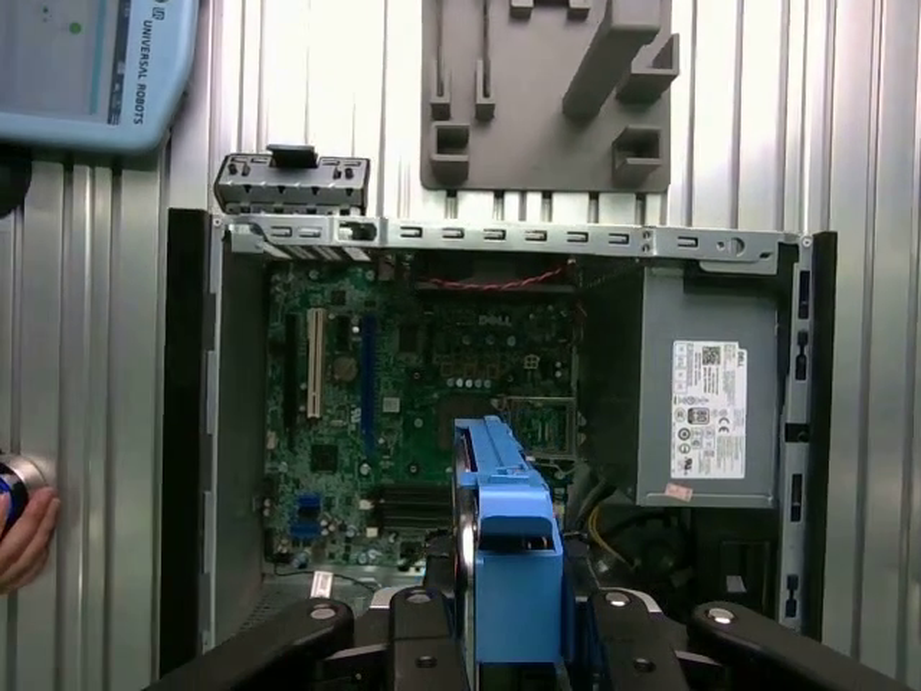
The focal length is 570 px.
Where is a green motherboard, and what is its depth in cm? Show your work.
Position in the image: (379, 359)
Edge pixels: (266, 411), (577, 411)
Apparent size = 577 - 266 = 311 px
True size ~ 24.4 cm
Distance = focal length * true size / apparent size = 570 * 24.4 / 311 = 44.7 cm
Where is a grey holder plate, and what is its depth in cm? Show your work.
Position in the image: (557, 108)
Edge pixels: (423, 96), (667, 96)
Apparent size = 667 - 423 = 244 px
True size ~ 19.9 cm
Distance = focal length * true size / apparent size = 570 * 19.9 / 244 = 46.5 cm
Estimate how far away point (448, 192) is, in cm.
47.2
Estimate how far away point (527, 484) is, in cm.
15.5
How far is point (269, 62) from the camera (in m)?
0.468
